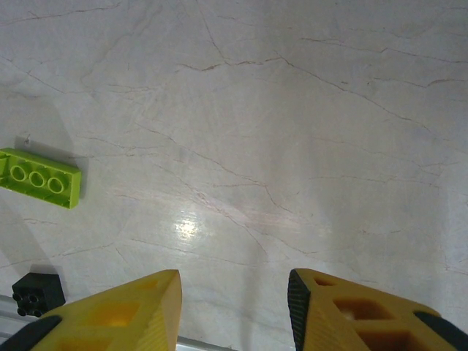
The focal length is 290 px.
If the robot turned its wrist camera as little as possible so that the green lego @ (40, 178) ended up dead centre, would it turn left or right?
=> left
With y measured upward from the image's bottom edge, is the y of the green lego @ (40, 178) less than the y of the black lego @ (35, 291)?
=> no
If you pull the green lego @ (40, 178) toward the centre of the photo, on which side of it are you, right or left?
=> right
